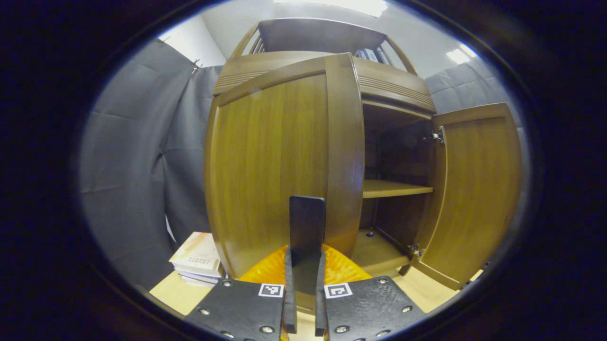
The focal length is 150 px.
**Pick the nearer of the dark upright handle at (x=307, y=227) and the point at (x=213, y=170).
a) the point at (x=213, y=170) b) the dark upright handle at (x=307, y=227)**
b

**Which is nearer to us in this shot, the point at (x=279, y=195) or the point at (x=212, y=142)?
a) the point at (x=279, y=195) b) the point at (x=212, y=142)**
a

**Depth reading at the point at (x=269, y=132)?
a) 0.183 meters b) 0.092 meters**
a

**Is the point at (x=288, y=59) at a shallower depth than the point at (x=200, y=226)?
a) No b) Yes**
b

